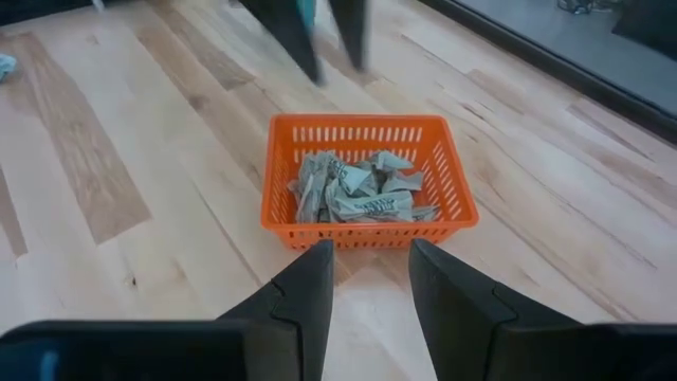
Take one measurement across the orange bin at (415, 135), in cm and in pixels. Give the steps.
Real size ≈ 15.3 cm
Opposite edges: (264, 182), (465, 182)
Apparent size = 465 - 264 = 201 px
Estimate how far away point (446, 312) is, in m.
0.078
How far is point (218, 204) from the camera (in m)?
0.307
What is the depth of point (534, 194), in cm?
33.3
